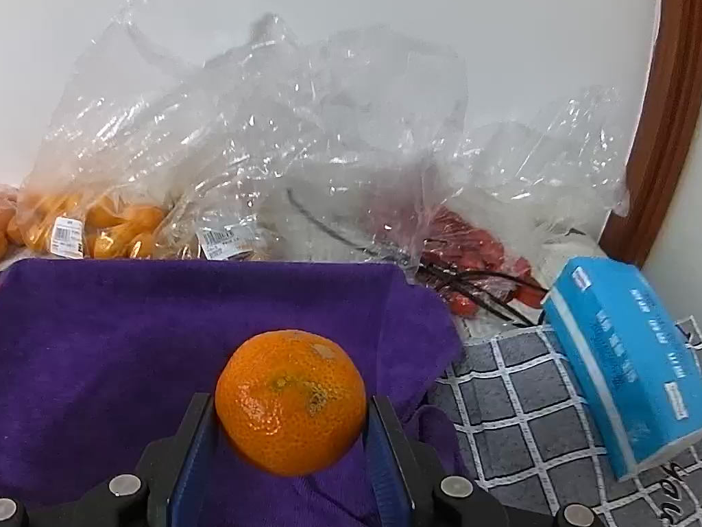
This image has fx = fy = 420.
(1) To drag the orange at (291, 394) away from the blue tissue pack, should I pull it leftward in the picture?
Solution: yes
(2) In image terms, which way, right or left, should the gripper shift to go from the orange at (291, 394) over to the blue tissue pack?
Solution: right
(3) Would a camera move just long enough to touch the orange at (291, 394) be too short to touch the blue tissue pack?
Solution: yes
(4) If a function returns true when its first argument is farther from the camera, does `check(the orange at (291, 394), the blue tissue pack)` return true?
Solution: no
